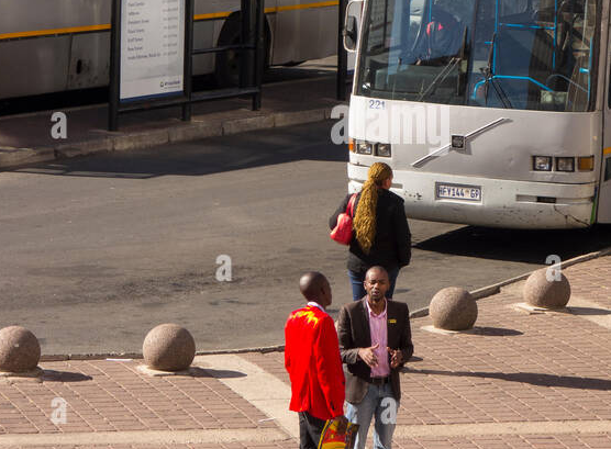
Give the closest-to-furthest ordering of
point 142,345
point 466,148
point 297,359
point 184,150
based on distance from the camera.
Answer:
point 297,359, point 142,345, point 466,148, point 184,150

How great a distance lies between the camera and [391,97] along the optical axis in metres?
17.4

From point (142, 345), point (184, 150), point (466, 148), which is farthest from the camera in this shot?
point (184, 150)

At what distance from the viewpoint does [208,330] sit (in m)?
15.0

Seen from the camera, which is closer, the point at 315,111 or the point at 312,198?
the point at 312,198

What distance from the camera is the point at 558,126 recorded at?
16889 mm

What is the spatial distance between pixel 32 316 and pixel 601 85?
5.38 metres

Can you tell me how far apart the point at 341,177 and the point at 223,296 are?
509 centimetres

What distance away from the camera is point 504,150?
17.0m

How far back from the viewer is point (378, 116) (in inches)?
686

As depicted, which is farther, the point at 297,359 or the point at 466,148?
the point at 466,148

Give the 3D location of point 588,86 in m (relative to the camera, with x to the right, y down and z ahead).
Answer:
(2.47, -1.21, 16.95)

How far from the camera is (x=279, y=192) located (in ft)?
65.8

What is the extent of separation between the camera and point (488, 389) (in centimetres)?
1342

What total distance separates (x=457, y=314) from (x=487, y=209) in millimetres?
2467

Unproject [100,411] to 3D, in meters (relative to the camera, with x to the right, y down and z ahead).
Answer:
(-1.33, 1.21, 12.74)

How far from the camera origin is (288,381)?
1367 cm

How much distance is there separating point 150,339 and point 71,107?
37.7 ft

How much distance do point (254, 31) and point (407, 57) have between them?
6.96m

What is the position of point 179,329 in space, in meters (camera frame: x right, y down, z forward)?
(-0.87, 0.73, 13.66)

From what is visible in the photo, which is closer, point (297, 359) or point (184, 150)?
point (297, 359)

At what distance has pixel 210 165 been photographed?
70.7 ft

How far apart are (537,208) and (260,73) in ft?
25.8
